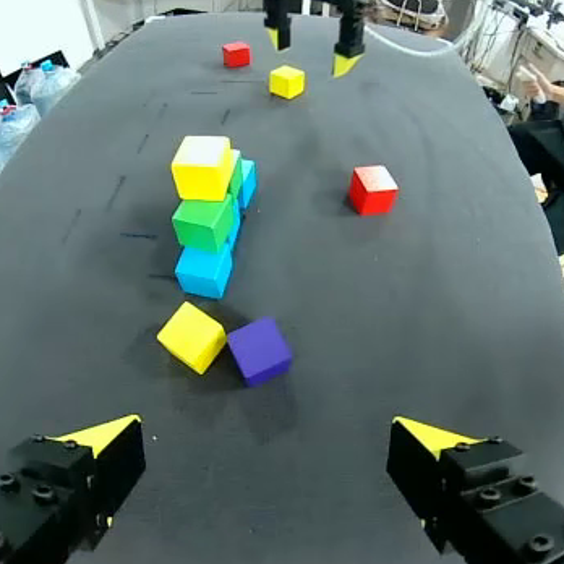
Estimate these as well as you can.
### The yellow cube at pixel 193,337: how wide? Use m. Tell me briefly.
roughly 0.036 metres

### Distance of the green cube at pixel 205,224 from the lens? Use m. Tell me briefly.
0.204 metres or so.

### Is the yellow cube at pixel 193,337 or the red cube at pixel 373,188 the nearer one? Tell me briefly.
The yellow cube is nearer the lens.

